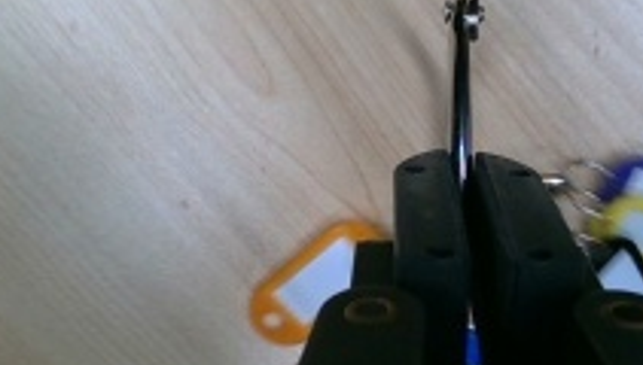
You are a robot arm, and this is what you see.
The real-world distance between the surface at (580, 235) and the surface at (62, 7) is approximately 15.9 cm.
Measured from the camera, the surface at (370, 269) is 9.2 cm away.
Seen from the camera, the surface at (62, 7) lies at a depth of 18.4 cm.
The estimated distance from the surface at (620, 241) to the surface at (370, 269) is 12.5 cm.
